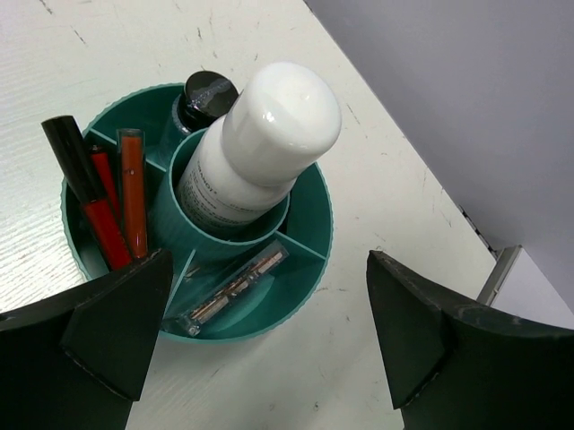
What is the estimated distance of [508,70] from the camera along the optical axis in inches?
14.87

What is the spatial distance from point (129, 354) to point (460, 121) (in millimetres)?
456

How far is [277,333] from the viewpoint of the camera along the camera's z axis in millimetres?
283

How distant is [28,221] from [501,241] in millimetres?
540

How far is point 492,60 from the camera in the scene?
38.3 centimetres

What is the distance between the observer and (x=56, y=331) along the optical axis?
2.91 inches

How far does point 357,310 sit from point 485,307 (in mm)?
247

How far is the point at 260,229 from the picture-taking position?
181 millimetres

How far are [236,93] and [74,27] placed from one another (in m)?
0.197

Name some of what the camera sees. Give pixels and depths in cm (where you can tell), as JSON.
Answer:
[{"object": "white bottle", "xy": [269, 125], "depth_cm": 10.9}, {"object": "black tube", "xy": [208, 94], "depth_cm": 18.1}, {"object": "teal tub", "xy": [313, 223], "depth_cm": 23.0}, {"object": "clear stick", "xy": [238, 285]}]

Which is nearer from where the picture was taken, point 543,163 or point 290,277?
point 290,277

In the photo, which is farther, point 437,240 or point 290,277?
point 437,240

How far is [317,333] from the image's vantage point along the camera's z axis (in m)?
0.298

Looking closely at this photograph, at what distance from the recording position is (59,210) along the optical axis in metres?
0.240

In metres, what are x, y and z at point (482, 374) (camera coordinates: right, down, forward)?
(0.037, 0.028, 0.063)

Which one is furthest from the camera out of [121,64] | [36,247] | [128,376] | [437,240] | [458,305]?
[437,240]

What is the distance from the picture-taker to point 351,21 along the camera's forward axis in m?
0.454

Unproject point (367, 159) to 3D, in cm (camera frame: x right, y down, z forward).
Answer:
(9.7, -6.5, 39.4)
